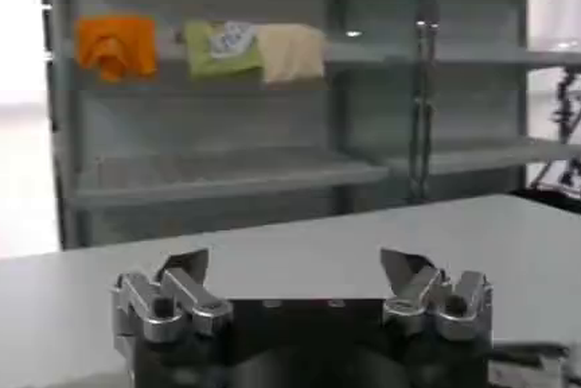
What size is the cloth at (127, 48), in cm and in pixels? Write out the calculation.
True span ~ 17.6 cm
Endpoints: (78, 48), (155, 48)
Span in pixels = 155 - 78 = 77 px
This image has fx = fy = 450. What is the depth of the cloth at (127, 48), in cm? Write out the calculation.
Distance = focal length * true span / span in pixels = 450 * 17.6 / 77 = 102.9 cm
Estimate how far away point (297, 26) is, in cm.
123.1
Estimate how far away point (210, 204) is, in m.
1.550
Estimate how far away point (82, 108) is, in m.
1.405
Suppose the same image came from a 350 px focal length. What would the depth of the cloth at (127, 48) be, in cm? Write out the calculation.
Distance = focal length * true span / span in pixels = 350 * 17.6 / 77 = 80.0 cm
